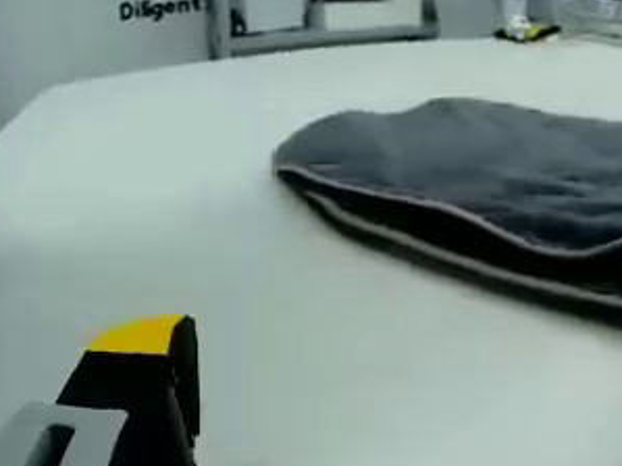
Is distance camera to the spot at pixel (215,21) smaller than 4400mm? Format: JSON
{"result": true}
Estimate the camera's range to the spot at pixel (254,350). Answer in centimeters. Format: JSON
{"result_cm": 20.5}
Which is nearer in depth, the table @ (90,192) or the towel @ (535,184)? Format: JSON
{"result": "towel"}
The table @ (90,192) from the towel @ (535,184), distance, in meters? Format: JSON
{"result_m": 0.384}
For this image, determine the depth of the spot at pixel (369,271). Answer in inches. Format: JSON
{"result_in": 9.8}
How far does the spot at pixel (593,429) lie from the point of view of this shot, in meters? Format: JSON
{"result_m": 0.132}
